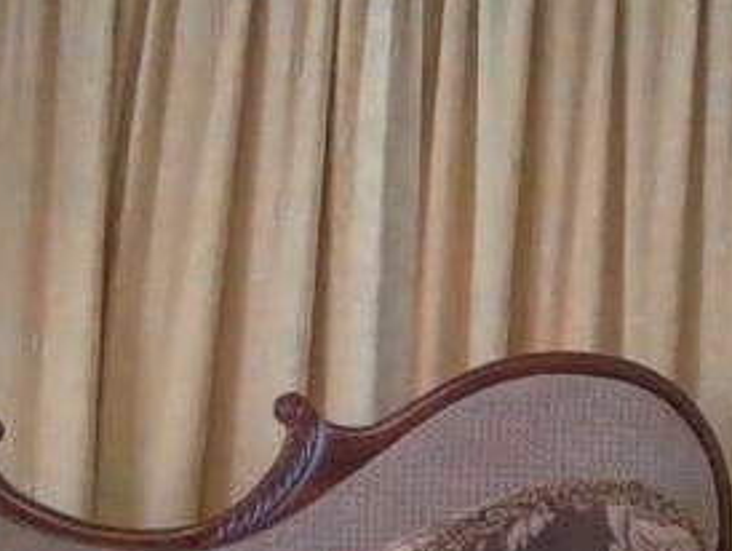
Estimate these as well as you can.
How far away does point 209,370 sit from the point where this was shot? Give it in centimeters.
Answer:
I'd estimate 238.0 cm.
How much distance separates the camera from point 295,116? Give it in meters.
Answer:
Point 295,116 sits about 2.437 m away.
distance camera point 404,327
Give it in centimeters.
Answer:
It's about 239.2 cm away.
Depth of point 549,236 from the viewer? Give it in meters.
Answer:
About 2.456 m.
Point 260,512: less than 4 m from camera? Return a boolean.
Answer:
True
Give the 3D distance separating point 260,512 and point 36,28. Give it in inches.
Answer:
Close to 50.2 in.
